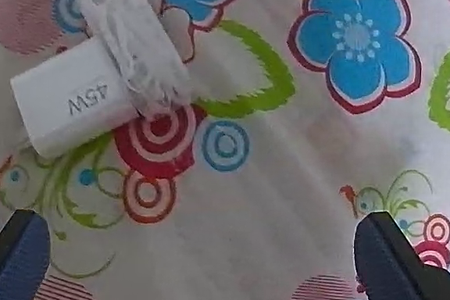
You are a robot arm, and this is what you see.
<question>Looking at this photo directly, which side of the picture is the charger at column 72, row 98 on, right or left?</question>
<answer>Left.</answer>
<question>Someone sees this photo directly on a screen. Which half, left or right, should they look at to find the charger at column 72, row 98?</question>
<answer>Left.</answer>
